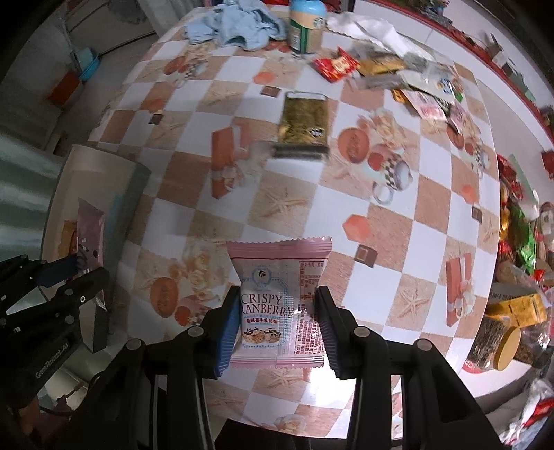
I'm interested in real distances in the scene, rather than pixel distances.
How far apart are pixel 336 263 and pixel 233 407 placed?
0.238 meters

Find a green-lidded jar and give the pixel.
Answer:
(306, 25)

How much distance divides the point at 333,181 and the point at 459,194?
0.206 m

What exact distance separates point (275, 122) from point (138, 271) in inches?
10.42

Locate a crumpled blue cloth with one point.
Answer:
(239, 25)

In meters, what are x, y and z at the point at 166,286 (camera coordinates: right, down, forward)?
(-0.140, 0.062, 0.234)

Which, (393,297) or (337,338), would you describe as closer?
(337,338)

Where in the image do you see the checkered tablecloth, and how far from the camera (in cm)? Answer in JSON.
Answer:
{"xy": [391, 238], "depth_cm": 22.9}

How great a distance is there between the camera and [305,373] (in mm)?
220

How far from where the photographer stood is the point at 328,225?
0.766ft

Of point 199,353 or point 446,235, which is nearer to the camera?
point 199,353

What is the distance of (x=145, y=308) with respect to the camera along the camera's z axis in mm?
233

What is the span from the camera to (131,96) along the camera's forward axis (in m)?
0.263

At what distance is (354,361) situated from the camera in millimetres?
62

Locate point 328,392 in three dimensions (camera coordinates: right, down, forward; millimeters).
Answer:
(64, 201, 216)

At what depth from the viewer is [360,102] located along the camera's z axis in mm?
245

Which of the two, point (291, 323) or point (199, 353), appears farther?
point (291, 323)

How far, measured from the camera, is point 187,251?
23.7cm

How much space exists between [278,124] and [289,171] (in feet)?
0.222

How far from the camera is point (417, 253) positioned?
226 millimetres
